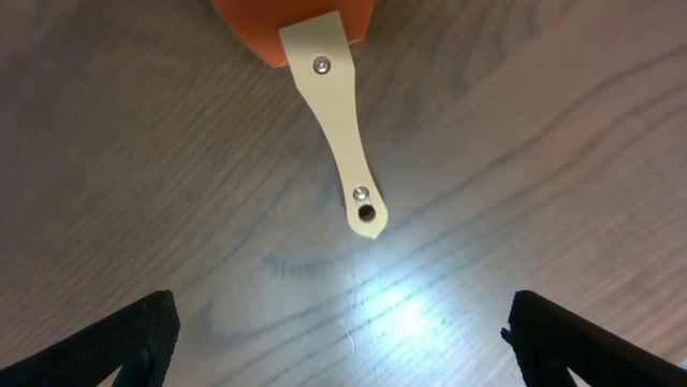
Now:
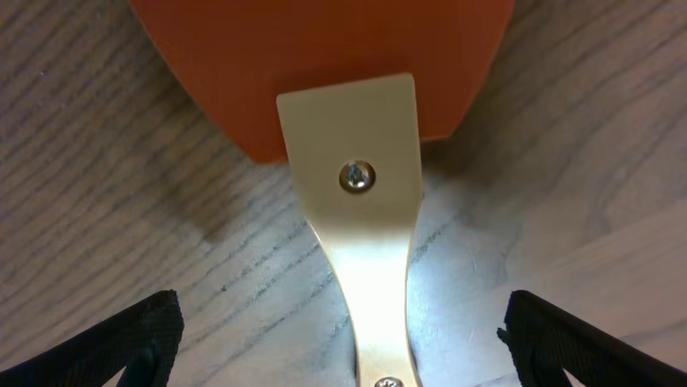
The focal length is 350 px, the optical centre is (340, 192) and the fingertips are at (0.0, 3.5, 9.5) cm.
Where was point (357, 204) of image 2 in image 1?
[324, 80]
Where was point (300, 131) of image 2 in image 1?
[287, 45]
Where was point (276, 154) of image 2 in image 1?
[282, 59]
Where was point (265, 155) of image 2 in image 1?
[273, 61]
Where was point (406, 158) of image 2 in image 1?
[344, 53]
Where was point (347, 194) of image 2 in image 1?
[318, 75]
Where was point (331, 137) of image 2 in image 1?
[302, 46]
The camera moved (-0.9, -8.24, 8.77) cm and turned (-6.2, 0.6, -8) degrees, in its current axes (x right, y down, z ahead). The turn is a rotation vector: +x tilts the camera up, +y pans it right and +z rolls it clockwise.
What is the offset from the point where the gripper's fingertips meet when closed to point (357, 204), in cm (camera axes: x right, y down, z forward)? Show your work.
Same point in image 1: (324, 80)
Lens distortion: small
With the camera's turn undone = (324, 80) rotated by (6.2, -0.6, 8) degrees = (339, 35)
Disparity in y = 35 - 204 = -169 px
Pixels from centre = 35 - 192 = -157 px
Depth = (focal length * move down - pixels from centre * move ahead) / disparity = (350 * (-8.24) - (-157) * 8.77) / (-169) = (-2884 - (-1376.89)) / (-169) = -1507.11 / (-169) = 8.9 cm
Right of the camera = (x - centre x) * depth / focal length = (357 - 340) * 8.9 / 350 = 0.4 cm
Down from the camera = (y - centre y) * depth / focal length = (204 - 192) * 8.9 / 350 = 0.3 cm
From the fingertips = (right, down, depth) - fingertips = (0.4, 0.3, 8.9) - (0.0, 3.5, 9.5) = (0.4, -3.2, -0.6) cm
Between the fingers? no
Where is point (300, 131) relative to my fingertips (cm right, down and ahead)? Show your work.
Same point in image 1: (287, 45)
Lens distortion: small
With the camera's turn undone = (287, 45) rotated by (6.2, -0.6, 8) degrees = (305, -9)
Disparity in y = -9 - 131 = -140 px
Pixels from centre = -9 - 192 = -201 px
Depth = (focal length * move down - pixels from centre * move ahead) / disparity = (350 * (-8.24) - (-201) * 8.77) / (-140) = (-2884 - (-1762.77)) / (-140) = -1121.23 / (-140) = 8.0 cm
Right of the camera = (x - centre x) * depth / focal length = (300 - 340) * 8.0 / 350 = -0.9 cm
Down from the camera = (y - centre y) * depth / focal length = (131 - 192) * 8.0 / 350 = -1.4 cm
From the fingertips = (right, down, depth) - fingertips = (-0.9, -1.4, 8.0) - (0.0, 3.5, 9.5) = (-0.9, -4.9, -1.5) cm
Between the fingers? no
